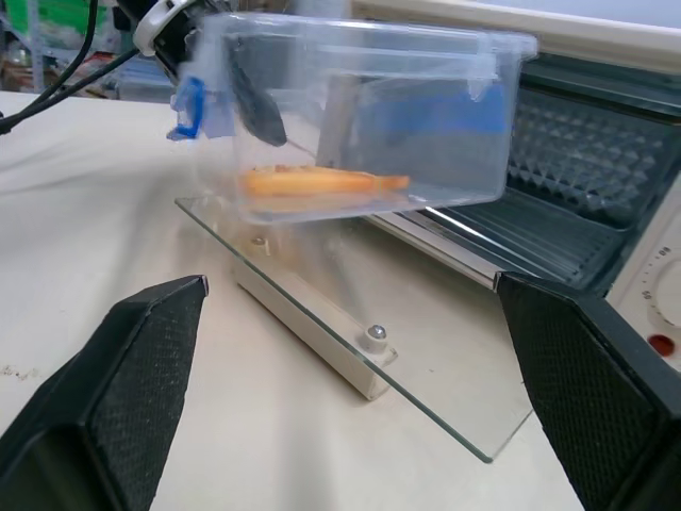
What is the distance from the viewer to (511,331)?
9.5 centimetres

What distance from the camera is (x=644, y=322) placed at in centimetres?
23.5

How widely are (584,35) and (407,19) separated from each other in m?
0.12

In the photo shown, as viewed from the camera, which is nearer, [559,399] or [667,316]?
[559,399]

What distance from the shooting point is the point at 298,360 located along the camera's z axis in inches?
8.79

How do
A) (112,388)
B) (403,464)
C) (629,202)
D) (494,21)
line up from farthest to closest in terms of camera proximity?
1. (629,202)
2. (494,21)
3. (403,464)
4. (112,388)

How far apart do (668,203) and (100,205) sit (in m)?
0.39

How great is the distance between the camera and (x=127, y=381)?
6.3cm

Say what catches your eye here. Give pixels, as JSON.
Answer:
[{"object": "door", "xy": [426, 373]}, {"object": "container", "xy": [362, 118]}]

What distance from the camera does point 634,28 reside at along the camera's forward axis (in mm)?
220

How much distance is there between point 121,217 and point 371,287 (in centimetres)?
20.9

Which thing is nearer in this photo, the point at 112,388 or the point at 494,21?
the point at 112,388

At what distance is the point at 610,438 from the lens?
6.2 centimetres

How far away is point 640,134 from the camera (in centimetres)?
33.2

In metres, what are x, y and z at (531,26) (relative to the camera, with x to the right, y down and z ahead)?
(0.117, -0.136, 0.246)

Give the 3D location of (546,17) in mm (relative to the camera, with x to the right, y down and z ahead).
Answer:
(123, -139, 242)

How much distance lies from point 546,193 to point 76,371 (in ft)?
1.49

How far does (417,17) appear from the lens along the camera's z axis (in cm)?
29.5
